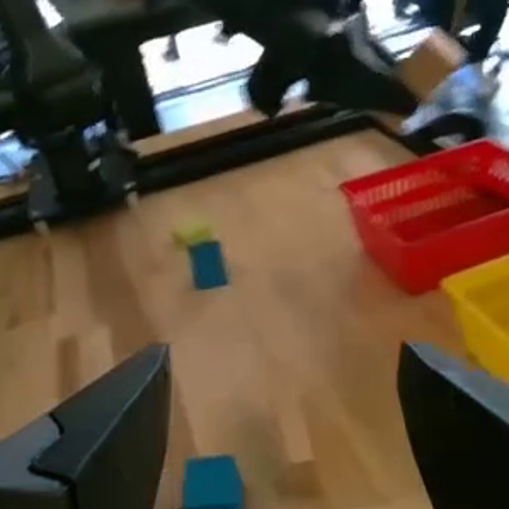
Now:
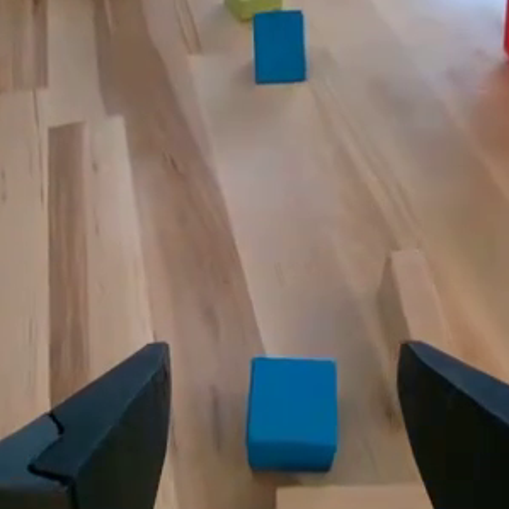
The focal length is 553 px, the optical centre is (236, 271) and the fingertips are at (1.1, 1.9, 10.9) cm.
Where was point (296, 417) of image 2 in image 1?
[216, 490]
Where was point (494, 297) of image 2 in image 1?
[354, 404]
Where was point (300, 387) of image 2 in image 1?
[221, 473]
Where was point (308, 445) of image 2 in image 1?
[219, 504]
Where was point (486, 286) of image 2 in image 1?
[348, 398]
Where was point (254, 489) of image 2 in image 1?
out of view
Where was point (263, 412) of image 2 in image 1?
[191, 489]
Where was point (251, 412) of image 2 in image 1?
[184, 490]
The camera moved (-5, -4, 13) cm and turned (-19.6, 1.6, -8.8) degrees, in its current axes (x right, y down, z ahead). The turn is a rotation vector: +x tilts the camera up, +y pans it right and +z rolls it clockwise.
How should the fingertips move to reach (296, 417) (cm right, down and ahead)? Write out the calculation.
Same point in image 1: (216, 490)
Lens distortion: small
With the camera's turn undone = (216, 490) rotated by (19.6, -1.6, 8.8) degrees = (185, 285)
Disparity in y = 285 - 417 = -132 px
Pixels from centre = 285 - 271 = 14 px
Depth = (focal length * move down - pixels from centre * move ahead) / disparity = (553 * (-4) - 14 * 13) / (-132) = (-2212 - 182) / (-132) = -2394 / (-132) = 18.1 cm
Right of the camera = (x - centre x) * depth / focal length = (296 - 236) * 18.1 / 553 = 2.0 cm
Down from the camera = (y - centre y) * depth / focal length = (417 - 271) * 18.1 / 553 = 4.8 cm
From the fingertips = (right, down, depth) - fingertips = (2.0, 4.8, 18.1) - (1.1, 1.9, 10.9) = (0.9, 2.9, 7.2) cm
If I closed now, would that point be between the fingertips? no
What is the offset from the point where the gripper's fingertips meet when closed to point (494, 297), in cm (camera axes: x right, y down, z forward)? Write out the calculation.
Same point in image 1: (354, 404)
Lens distortion: small
With the camera's turn undone = (354, 404) rotated by (19.6, -1.6, 8.8) degrees = (328, 227)
Disparity in x = 328 - 494 = -166 px
Pixels from centre = 328 - 236 = 92 px
Depth = (focal length * move right - pixels from centre * move ahead) / disparity = (553 * (-5) - 92 * 13) / (-166) = (-2765 - 1196) / (-166) = -3961 / (-166) = 23.9 cm
Right of the camera = (x - centre x) * depth / focal length = (494 - 236) * 23.9 / 553 = 11.2 cm
Down from the camera = (y - centre y) * depth / focal length = (297 - 271) * 23.9 / 553 = 1.1 cm
From the fingertips = (right, down, depth) - fingertips = (11.2, 1.1, 23.9) - (1.1, 1.9, 10.9) = (10.1, -0.8, 13.0) cm
If I closed now, would that point be between the fingertips? no
